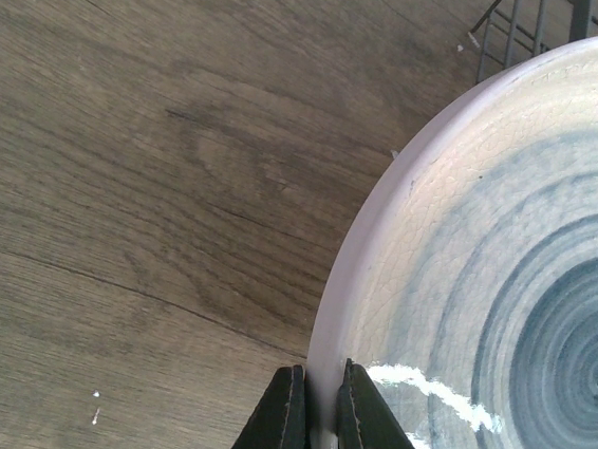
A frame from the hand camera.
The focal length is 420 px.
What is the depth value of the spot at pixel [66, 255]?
20.4 cm.
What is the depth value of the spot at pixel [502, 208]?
10.3 cm.
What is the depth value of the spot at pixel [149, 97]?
23.2 cm.
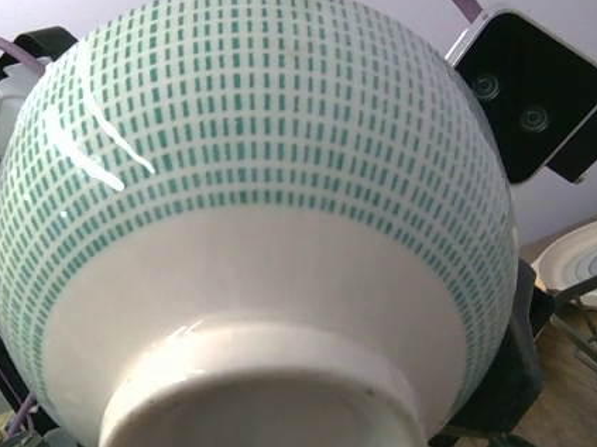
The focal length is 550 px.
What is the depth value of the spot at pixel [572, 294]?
39.2 cm.
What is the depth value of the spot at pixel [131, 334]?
7.4 cm.
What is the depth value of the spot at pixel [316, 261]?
7.4 cm.
